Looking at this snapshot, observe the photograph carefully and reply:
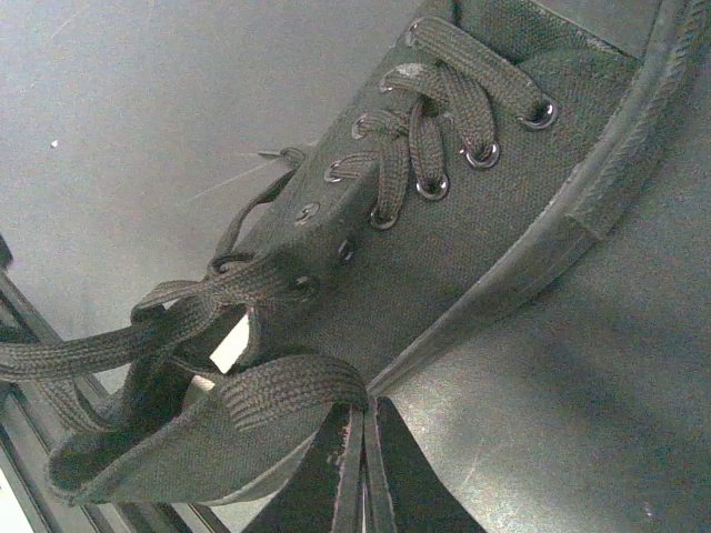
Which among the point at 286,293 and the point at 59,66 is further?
the point at 59,66

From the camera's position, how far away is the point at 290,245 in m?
0.11

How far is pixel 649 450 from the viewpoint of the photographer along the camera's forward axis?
0.390 ft

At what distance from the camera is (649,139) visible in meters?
0.11

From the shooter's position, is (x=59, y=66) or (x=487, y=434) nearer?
(x=487, y=434)

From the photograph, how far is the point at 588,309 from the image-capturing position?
0.13 metres

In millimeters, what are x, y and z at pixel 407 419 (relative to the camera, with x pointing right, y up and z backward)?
(20, -54, -155)

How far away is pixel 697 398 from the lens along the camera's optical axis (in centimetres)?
11.6

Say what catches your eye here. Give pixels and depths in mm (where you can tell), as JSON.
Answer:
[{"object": "eyelets", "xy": [483, 156], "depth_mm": 117}, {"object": "flat black lace", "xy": [283, 389]}]

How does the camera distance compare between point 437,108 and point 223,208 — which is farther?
point 223,208

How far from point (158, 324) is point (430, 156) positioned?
8.3cm

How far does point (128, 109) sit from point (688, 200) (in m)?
0.31

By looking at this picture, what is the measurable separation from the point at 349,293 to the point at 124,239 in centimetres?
19.4

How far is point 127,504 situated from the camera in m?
0.22

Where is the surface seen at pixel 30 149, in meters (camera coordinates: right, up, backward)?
(-0.266, 0.099, -0.357)

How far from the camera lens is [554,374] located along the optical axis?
0.13 metres

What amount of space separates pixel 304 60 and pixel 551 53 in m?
0.14

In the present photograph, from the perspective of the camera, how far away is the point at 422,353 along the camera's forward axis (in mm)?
133
